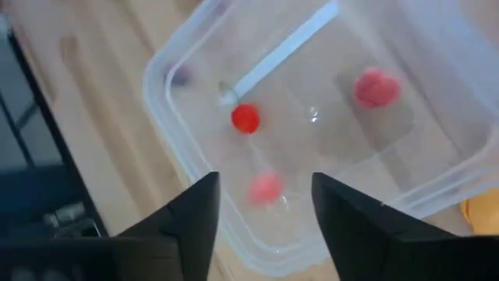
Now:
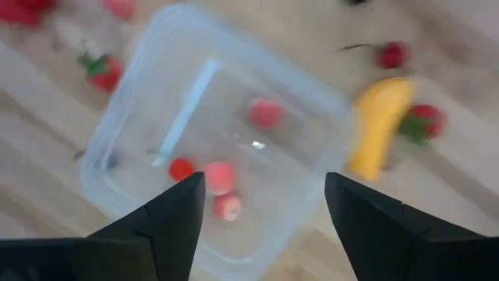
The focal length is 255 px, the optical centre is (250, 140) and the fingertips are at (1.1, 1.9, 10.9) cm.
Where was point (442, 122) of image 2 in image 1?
out of view
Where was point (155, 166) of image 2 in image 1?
[221, 104]
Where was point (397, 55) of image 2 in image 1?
out of view
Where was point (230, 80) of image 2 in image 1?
[348, 34]
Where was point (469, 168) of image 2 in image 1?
out of view
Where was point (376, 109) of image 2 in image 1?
out of view
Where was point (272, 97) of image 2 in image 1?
[392, 72]
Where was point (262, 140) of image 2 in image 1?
[350, 125]
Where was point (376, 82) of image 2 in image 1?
out of view
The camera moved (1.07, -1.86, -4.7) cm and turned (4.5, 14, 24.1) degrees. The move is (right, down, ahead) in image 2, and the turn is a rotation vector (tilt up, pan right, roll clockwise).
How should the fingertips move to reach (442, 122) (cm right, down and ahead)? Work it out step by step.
In image 1: out of view, so can't triangulate
Depth ≈ 23.7 cm
Right of the camera ≈ 18.1 cm
Down from the camera ≈ -1.7 cm
From the fingertips = (right, down, depth) − fingertips = (18.1, -1.7, 23.7) − (1.1, 1.9, 10.9) = (17.0, -3.6, 12.8) cm
Between the fingers? no
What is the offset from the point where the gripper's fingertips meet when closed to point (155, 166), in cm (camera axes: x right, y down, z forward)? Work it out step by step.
In image 1: (221, 104)
Lens distortion: small
With the camera's turn undone = (221, 104) rotated by (-4.5, -14, -24.1) degrees = (148, 151)
Parallax in y = 151 − 166 = -15 px
Pixels from centre = 151 − 140 = 11 px
Depth = (focal length × move down − pixels from centre × move ahead) ÷ parallax = (255 × (-1.86) − 11 × (-4.7)) ÷ (-15) = (-474.3 − (-51.7)) ÷ (-15) = -422.6 ÷ (-15) = 28.2 cm
Right of the camera = (x − centre x) × depth ÷ focal length = (155 − 250) × 28.2 ÷ 255 = -10.5 cm
Down from the camera = (y − centre y) × depth ÷ focal length = (166 − 140) × 28.2 ÷ 255 = 2.9 cm
From the fingertips = (right, down, depth) − fingertips = (-10.5, 2.9, 28.2) − (1.1, 1.9, 10.9) = (-11.6, 1.0, 17.3) cm
Between the fingers? no
